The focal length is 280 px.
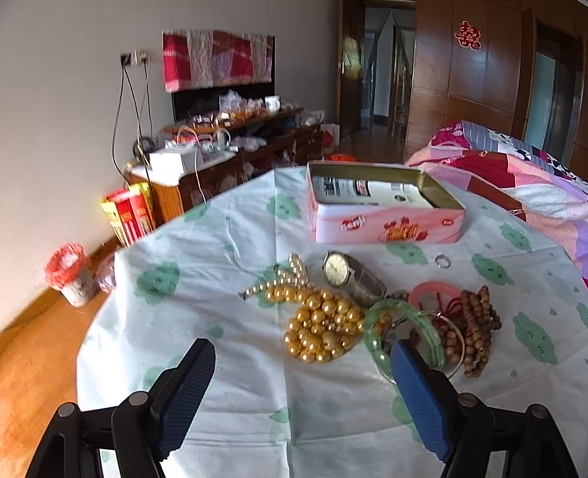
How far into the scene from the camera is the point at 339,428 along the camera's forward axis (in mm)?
137

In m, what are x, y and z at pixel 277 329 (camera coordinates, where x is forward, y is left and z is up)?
(0.209, 0.013, -0.071)

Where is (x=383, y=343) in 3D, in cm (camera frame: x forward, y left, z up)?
(18.3, -6.5, -7.5)

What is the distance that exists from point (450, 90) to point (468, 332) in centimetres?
314.2

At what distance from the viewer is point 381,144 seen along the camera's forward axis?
3.206 m

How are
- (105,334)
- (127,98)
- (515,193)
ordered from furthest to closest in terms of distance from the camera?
(127,98)
(515,193)
(105,334)

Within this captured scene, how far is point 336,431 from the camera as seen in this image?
135mm

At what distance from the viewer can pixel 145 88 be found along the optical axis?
1170mm

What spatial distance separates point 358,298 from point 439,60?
317.7 centimetres

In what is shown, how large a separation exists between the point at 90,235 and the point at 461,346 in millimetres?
1562

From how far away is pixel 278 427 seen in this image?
0.137 meters

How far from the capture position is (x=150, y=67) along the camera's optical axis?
113.4 cm

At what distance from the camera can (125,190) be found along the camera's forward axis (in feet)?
4.005

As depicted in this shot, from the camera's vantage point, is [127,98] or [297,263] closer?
[297,263]

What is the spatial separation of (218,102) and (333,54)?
193.5cm

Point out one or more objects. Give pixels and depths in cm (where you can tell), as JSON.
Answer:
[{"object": "round worktop", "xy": [218, 408], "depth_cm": 14.5}, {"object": "gold bead strand", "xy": [321, 323]}, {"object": "pink tin", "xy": [384, 210], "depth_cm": 29.3}]

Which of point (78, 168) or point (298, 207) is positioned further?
point (78, 168)

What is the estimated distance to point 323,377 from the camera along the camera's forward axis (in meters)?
0.171
